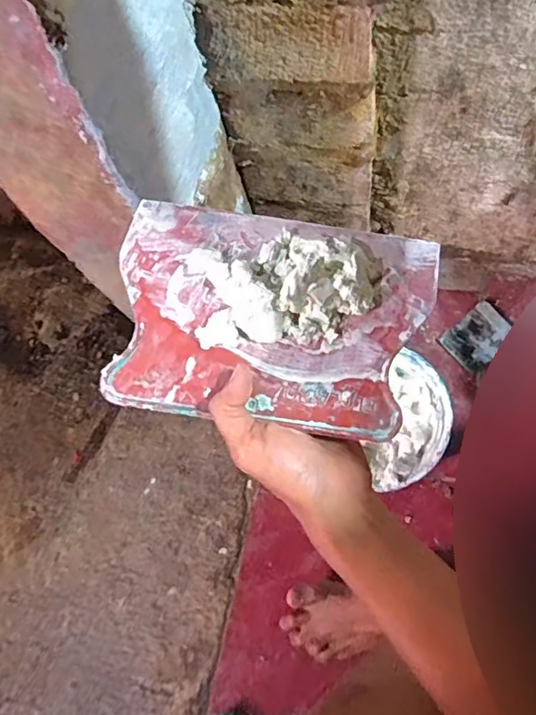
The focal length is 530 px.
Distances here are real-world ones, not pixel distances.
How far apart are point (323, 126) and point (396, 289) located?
320 mm

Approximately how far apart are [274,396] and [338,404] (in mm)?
39

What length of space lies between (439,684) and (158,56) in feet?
1.580

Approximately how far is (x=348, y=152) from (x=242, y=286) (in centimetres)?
35.4

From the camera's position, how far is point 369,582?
0.311m

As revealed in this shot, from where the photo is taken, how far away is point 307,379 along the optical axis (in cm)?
33.6

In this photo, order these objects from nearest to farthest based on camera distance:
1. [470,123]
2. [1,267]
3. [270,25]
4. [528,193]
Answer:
[270,25] → [470,123] → [528,193] → [1,267]

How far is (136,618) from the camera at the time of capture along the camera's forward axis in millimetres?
773

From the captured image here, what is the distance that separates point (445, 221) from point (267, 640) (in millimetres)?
611

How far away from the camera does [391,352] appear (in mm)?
339

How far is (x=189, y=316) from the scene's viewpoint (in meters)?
0.354

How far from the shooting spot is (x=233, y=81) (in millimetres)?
539

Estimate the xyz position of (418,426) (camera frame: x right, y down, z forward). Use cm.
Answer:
(21.7, 9.0, 74.2)

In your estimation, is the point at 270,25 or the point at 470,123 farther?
the point at 470,123

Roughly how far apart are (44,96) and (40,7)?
0.072 metres

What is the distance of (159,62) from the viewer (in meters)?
0.439

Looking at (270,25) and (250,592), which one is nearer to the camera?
(270,25)

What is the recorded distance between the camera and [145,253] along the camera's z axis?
1.224 feet

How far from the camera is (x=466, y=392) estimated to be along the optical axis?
788 millimetres

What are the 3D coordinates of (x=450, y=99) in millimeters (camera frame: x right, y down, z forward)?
(213, -300, 554)

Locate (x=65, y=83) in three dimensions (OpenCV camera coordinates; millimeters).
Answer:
(-131, -186, 360)

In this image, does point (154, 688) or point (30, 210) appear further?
point (154, 688)

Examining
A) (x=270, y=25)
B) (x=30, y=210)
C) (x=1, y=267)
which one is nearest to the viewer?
(x=270, y=25)
